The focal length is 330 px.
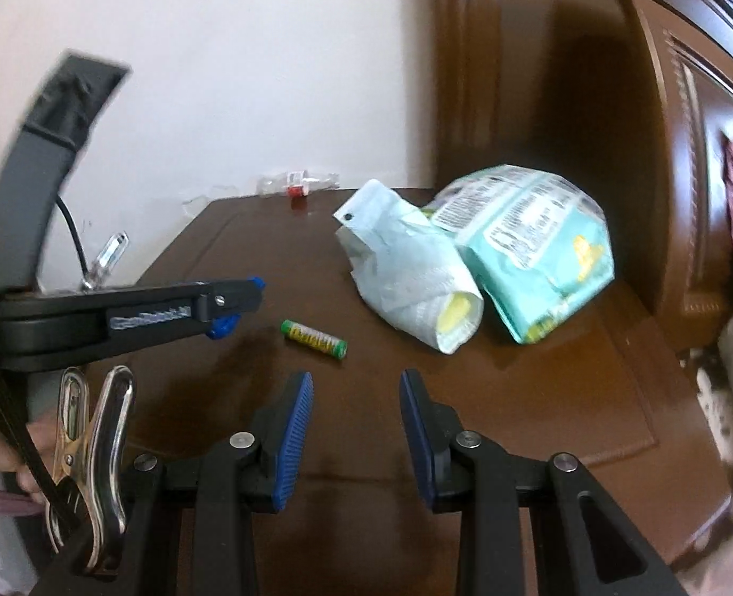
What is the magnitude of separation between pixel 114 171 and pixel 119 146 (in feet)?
0.148

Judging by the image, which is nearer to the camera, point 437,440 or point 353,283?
point 437,440

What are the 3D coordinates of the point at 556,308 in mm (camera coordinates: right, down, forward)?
(117, 7, 178)

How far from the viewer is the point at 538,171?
26.2 centimetres

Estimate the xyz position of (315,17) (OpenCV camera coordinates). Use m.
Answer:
(-0.052, -0.298, 0.250)

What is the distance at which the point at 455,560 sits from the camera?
96 millimetres

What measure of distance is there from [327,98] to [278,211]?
140 millimetres

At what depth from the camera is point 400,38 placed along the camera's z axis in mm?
265

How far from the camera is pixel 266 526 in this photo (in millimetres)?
110

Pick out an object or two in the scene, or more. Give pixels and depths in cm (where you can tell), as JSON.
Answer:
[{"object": "dark wooden headboard", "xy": [677, 149]}, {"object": "green battery", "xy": [313, 338], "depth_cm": 18.6}, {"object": "teal wipes packet", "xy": [532, 243], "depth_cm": 19.3}]

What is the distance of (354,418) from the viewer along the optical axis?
6.03 inches

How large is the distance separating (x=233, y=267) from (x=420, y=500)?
0.226m

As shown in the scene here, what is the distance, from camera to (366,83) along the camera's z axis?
0.302 metres

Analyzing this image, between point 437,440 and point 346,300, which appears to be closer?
point 437,440

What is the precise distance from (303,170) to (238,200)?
0.093 meters

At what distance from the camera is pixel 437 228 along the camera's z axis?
205mm

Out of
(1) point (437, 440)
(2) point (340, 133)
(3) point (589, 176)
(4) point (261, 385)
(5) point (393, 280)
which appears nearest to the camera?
(1) point (437, 440)

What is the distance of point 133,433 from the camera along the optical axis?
5.47 inches
